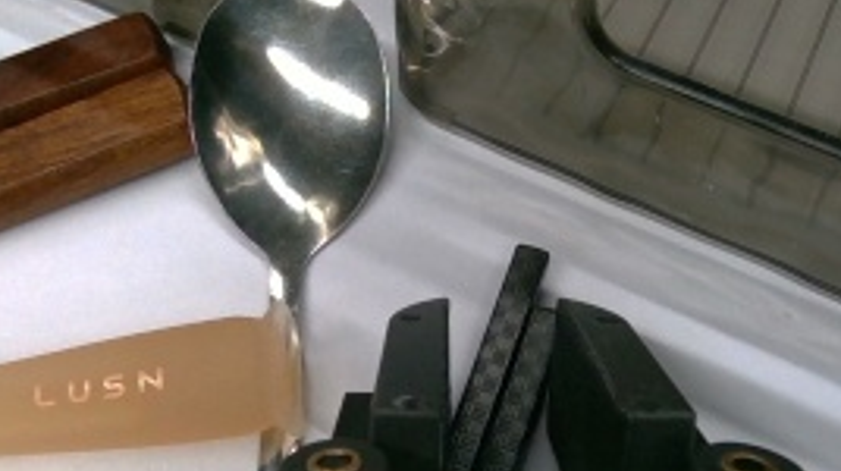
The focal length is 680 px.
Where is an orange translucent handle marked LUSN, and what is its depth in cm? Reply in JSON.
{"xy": [196, 381], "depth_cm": 9.6}
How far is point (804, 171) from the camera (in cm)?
9.8
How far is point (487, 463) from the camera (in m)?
0.089
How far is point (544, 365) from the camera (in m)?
0.095
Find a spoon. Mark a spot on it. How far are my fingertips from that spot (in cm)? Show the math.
Where the fingertips would meet: at (486, 344), depth ≈ 11.2 cm
Spoon: at (287, 89), depth ≈ 12.0 cm
Ahead = object depth - fingertip depth = 12.0 - 11.2 = 0.8 cm
Right of the fingertips ≈ -3.4 cm
Down from the fingertips ≈ -4.4 cm
Total distance = √(ahead² + right² + down²) = √(0.8² + (-3.4)² + (-4.4)²) = 5.6 cm
